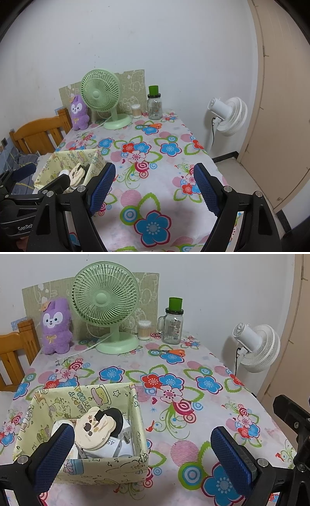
Distance from camera to the purple plush seen at (57, 327) minus distance to the green desk fan seen at (108, 306): what is it (mm)?
84 mm

depth of the cotton swab tub seen at (144, 330)
In mm, please.
660 mm

In the actual world, the cotton swab tub seen at (144, 330) is how far from the green desk fan seen at (108, 306) (mm)?
249 mm

Is it the yellow cartoon-print box seen at (102, 469) or the black disc seen at (117, 416) that's closer to the camera?
The yellow cartoon-print box

quick q: the spot at pixel (167, 392) under 1000 mm from the cam? Reply YES or NO.
YES

